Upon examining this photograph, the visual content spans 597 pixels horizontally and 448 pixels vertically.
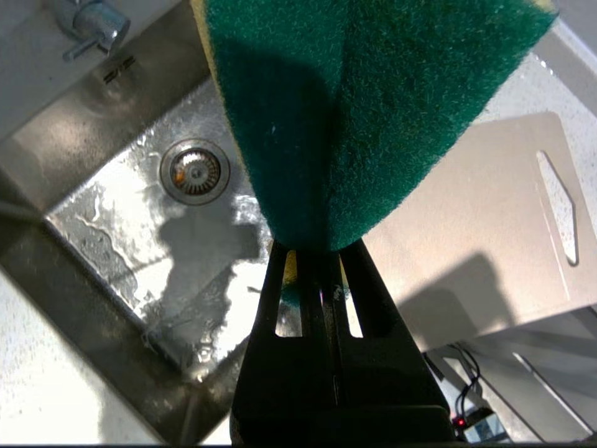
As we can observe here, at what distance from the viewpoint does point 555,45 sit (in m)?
0.528

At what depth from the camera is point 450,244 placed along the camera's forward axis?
489mm

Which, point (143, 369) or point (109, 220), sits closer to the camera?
point (143, 369)

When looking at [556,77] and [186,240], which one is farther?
[186,240]

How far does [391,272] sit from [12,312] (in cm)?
41.4

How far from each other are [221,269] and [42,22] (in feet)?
1.368

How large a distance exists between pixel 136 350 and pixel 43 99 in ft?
1.130

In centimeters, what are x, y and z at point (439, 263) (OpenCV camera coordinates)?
(16.4, 4.7, 48.3)

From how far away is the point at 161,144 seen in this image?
698 mm

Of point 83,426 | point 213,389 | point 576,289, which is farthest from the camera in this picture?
point 213,389

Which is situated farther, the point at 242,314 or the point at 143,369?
the point at 242,314

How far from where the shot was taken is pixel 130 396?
43.7 cm

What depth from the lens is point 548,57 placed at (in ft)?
1.788

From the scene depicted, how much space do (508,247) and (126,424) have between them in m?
0.478

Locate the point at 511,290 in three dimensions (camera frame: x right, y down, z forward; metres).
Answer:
(0.253, 0.079, 0.494)

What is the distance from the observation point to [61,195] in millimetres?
634

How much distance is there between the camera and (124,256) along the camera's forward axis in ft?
2.173

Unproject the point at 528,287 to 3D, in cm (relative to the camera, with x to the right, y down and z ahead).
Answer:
(27.7, 7.7, 49.9)

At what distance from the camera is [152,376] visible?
1.752ft

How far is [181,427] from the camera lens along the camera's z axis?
0.475 meters

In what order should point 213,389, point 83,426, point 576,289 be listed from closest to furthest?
point 83,426
point 576,289
point 213,389

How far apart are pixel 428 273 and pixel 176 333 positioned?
40.9 centimetres

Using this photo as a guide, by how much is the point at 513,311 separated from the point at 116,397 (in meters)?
0.460
